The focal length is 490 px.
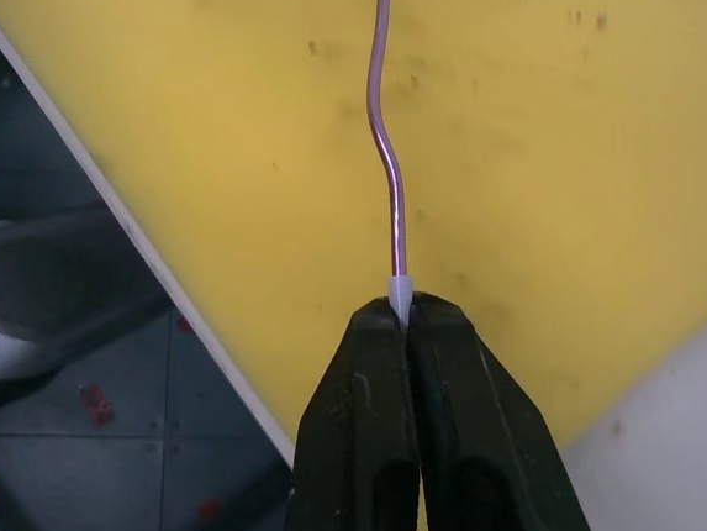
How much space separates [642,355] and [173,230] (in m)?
0.149

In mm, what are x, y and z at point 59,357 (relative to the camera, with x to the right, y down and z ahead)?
(-185, 58, 303)

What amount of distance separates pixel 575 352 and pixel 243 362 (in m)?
0.100

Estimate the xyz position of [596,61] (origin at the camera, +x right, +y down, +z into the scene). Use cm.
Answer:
(7.8, -6.6, 15.1)

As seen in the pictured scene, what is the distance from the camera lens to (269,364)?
0.468 ft

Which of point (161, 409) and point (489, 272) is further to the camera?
point (161, 409)

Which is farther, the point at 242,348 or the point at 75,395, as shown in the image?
the point at 75,395

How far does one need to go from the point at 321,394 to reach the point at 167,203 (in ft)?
0.314

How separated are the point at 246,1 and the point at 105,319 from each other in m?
0.232

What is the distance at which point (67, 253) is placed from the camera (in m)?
0.287

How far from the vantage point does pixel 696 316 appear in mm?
149

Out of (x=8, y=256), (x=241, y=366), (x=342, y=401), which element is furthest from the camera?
(x=8, y=256)

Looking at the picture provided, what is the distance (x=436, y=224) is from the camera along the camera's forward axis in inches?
5.73

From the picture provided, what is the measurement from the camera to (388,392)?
0.068m

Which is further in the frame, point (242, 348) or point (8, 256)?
point (8, 256)

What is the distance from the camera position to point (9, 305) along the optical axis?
0.886 feet

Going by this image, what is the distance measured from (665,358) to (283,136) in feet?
0.460

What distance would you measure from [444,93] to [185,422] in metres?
0.792

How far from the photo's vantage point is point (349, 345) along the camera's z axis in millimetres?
78

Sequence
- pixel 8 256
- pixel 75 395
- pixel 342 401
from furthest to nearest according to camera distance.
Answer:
pixel 75 395, pixel 8 256, pixel 342 401

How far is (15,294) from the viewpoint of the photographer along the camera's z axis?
0.271 metres

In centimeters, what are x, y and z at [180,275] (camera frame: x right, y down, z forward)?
(-5.1, 0.3, 14.3)

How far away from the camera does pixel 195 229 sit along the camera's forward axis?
0.472 feet
